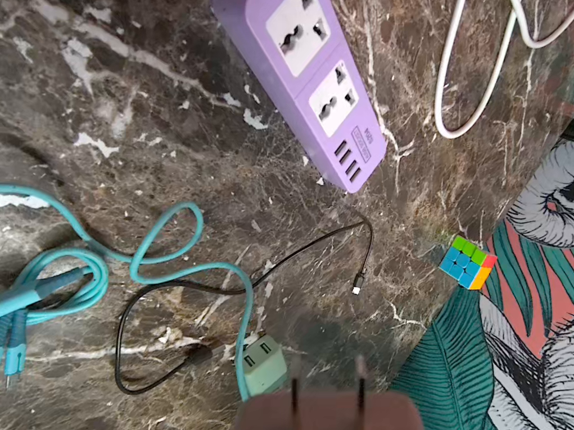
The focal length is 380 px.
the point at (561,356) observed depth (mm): 593
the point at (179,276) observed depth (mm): 268
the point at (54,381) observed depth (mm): 244
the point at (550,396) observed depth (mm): 576
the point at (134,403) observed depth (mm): 290
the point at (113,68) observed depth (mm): 198
